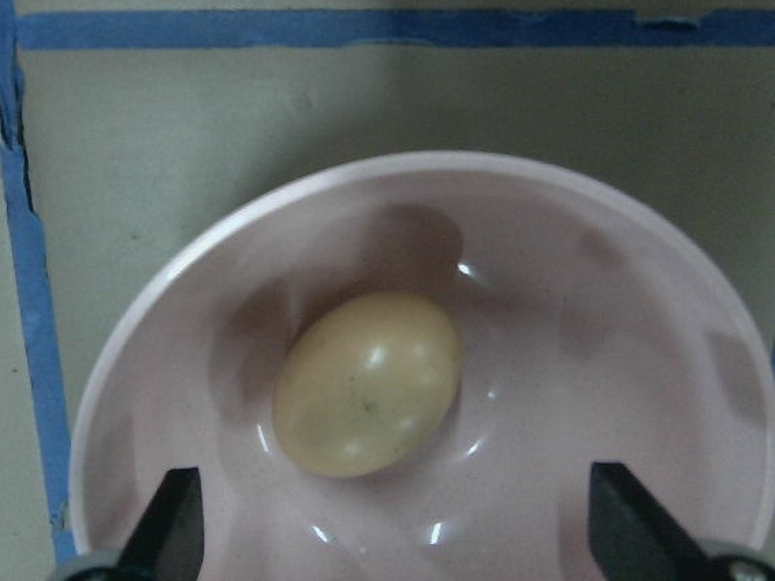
Which side, right or left, should the arm veer to avoid clipping the pink bowl at x=615, y=349?
Left

With the camera turning leftward, would whatever is at the centre of the current view leave the shot later or earlier than the pink bowl at x=615, y=349?
Later

